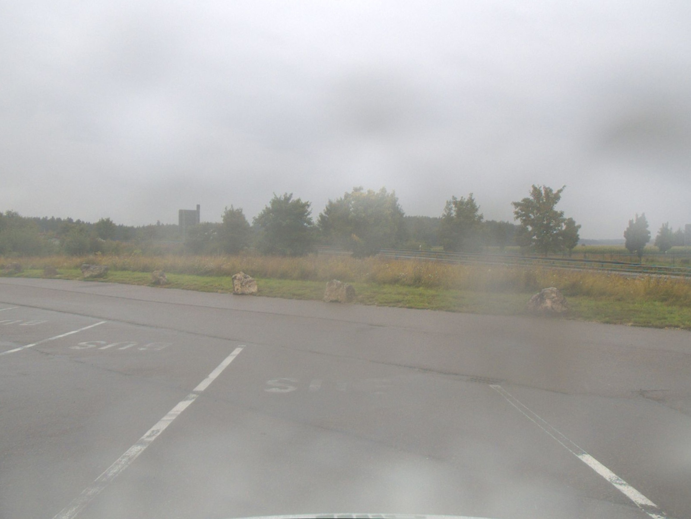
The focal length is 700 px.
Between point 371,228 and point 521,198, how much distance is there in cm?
1838

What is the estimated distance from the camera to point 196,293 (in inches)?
911

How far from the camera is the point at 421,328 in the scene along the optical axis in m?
13.7

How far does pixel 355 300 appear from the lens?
65.2 ft

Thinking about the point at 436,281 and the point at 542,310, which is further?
the point at 436,281

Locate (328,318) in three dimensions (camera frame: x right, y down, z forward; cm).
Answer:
(-39, 127, 1592)

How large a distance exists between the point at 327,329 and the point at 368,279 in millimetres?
8897

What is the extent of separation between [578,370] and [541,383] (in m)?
1.20

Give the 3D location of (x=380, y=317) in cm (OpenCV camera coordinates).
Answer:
(80, 124, 1582)

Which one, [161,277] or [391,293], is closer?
[391,293]

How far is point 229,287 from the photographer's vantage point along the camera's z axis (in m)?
24.6

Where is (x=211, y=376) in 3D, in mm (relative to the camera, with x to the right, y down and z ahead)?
(-1725, 1433, 8977)

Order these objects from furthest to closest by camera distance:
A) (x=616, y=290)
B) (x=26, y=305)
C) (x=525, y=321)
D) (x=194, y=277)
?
(x=194, y=277)
(x=26, y=305)
(x=616, y=290)
(x=525, y=321)

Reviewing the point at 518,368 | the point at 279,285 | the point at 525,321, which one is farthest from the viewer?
the point at 279,285

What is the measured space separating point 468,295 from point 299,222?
58.6m

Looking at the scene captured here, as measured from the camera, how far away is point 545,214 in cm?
6470

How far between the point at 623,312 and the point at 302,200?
61629 millimetres

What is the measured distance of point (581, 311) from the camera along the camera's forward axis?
51.3 ft

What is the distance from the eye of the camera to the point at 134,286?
26.9 metres

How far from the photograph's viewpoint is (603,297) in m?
17.2

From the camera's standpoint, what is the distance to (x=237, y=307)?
19115 mm

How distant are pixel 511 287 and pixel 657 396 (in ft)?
38.9

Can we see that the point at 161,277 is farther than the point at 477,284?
Yes
